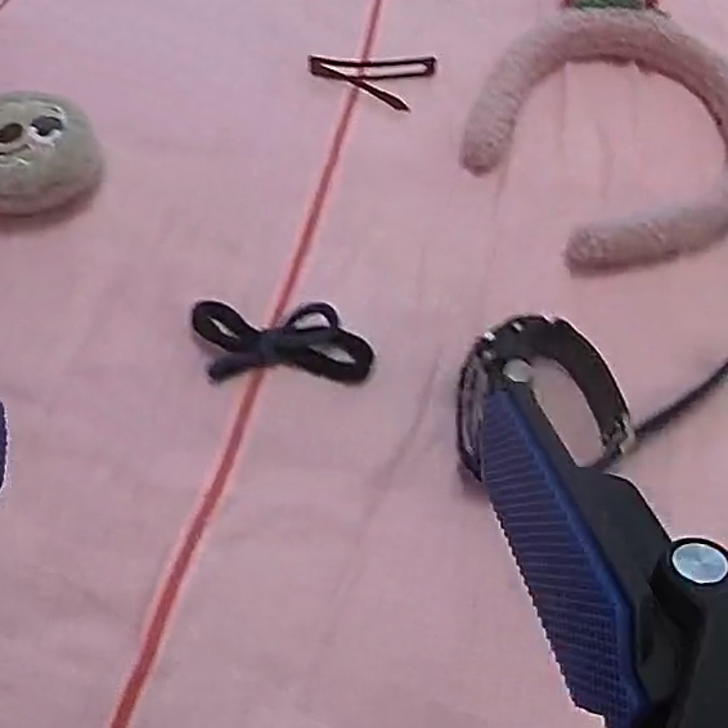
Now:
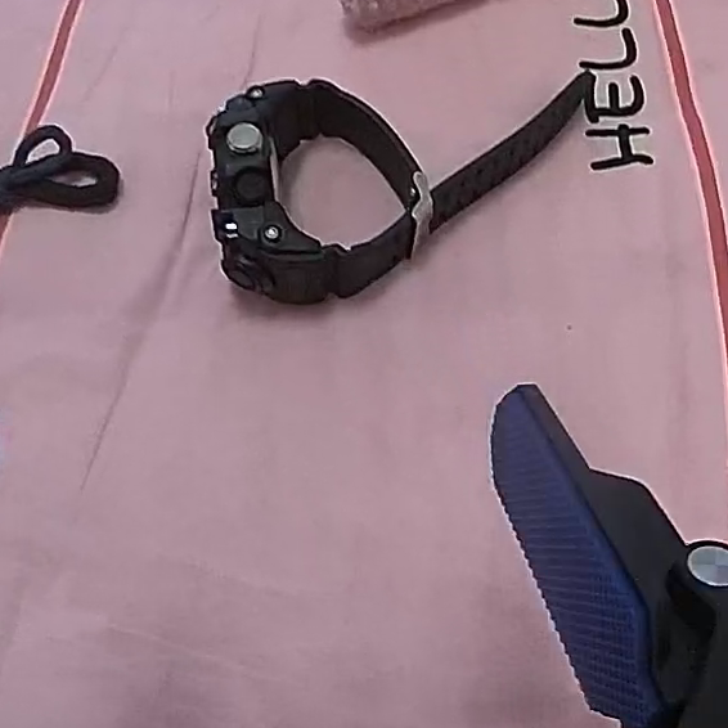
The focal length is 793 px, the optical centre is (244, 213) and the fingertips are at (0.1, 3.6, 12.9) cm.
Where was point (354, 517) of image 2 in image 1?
[537, 665]
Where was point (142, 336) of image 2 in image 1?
[380, 500]
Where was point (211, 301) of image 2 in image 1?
[440, 481]
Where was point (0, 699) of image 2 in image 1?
out of view
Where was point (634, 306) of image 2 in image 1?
out of view
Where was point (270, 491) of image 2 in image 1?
[474, 639]
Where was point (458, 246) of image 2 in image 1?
[633, 468]
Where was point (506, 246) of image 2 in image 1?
[668, 474]
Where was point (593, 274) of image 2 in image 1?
[723, 504]
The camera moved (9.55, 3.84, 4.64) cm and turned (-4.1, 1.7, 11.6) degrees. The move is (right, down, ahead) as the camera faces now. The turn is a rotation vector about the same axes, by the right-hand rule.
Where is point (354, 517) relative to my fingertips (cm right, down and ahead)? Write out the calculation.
Same point in image 1: (537, 665)
Lens distortion: too large to triangulate
Estimated depth ≈ 20.3 cm
Right of the camera ≈ 3.0 cm
Down from the camera ≈ 8.3 cm
From the fingertips = (right, down, depth) − fingertips = (3.0, 8.3, 20.3) − (0.1, 3.6, 12.9) = (2.9, 4.7, 7.4) cm
Is that point where the fingertips would close? no
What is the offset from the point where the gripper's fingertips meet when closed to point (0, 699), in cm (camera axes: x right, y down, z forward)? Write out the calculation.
Same point in image 1: out of view, so can't triangulate
Estimated depth ≈ 19.2 cm
Right of the camera ≈ -7.1 cm
Down from the camera ≈ 14.2 cm
From the fingertips = (right, down, depth) − fingertips = (-7.1, 14.2, 19.2) − (0.1, 3.6, 12.9) = (-7.2, 10.6, 6.3) cm
Is that point where the fingertips would close? no
